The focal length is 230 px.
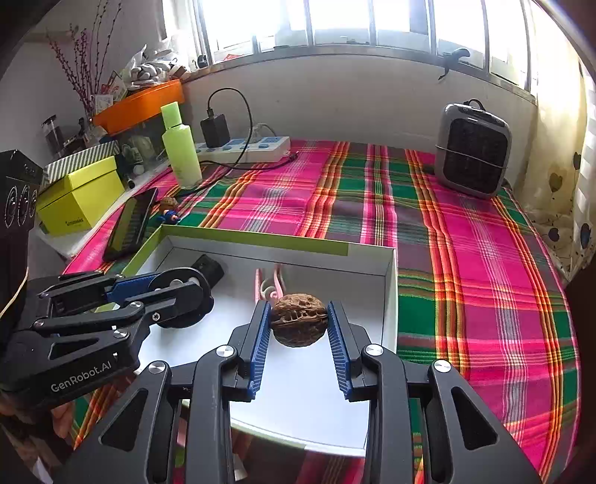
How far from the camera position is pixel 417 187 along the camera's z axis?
292mm

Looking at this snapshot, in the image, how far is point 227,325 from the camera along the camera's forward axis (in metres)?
0.173

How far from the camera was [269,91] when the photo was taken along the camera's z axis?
46.1cm

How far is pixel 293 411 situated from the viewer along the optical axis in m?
0.123

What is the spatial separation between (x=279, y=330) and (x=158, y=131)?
608 millimetres

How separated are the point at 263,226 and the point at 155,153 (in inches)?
18.30

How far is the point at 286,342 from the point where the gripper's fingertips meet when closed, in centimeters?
2.2

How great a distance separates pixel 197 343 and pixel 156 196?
297 millimetres

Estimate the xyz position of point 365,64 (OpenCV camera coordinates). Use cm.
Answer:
(15.0, -40.1, 36.0)

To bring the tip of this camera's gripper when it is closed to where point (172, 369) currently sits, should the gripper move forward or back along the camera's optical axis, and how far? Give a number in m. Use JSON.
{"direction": "back", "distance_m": 0.061}

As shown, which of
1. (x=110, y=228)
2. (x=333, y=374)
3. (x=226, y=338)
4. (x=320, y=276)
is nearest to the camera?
(x=333, y=374)

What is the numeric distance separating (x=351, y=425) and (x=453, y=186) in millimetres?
331

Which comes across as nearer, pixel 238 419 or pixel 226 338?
pixel 238 419

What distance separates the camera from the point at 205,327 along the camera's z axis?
0.173m

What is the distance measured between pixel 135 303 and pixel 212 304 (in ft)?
0.180

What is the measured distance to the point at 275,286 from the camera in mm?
176

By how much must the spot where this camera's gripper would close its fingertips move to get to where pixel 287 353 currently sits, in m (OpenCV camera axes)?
(-0.008, 0.038, 0.024)

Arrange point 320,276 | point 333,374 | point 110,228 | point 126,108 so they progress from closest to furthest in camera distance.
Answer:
point 333,374 < point 320,276 < point 110,228 < point 126,108

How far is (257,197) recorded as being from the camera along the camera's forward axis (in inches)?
11.85

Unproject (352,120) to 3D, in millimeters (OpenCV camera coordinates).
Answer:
(130, -300, 461)

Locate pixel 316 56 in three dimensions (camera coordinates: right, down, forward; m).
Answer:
(0.046, -0.433, 0.376)

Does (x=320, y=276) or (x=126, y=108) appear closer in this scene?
(x=320, y=276)

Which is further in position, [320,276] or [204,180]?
[204,180]

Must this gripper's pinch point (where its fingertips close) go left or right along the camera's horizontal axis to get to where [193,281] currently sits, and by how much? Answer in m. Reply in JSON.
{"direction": "left", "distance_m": 0.070}

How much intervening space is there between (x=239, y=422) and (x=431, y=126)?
1.954ft

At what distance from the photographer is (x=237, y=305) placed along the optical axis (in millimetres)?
186

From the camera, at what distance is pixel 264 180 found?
1.109 feet
